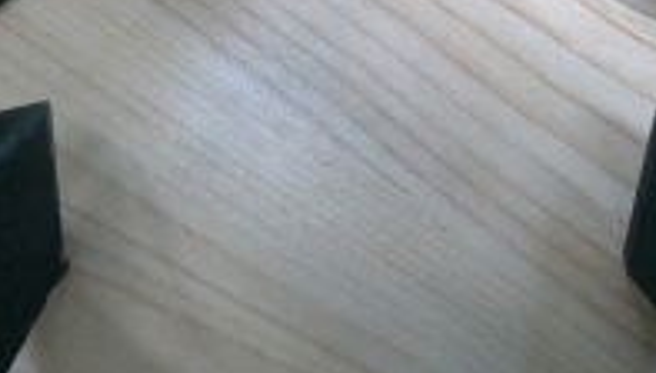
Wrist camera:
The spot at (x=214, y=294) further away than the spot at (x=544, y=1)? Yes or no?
No.

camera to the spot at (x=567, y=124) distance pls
Maybe 113 mm.

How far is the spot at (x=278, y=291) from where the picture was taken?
Estimated at 101 mm.

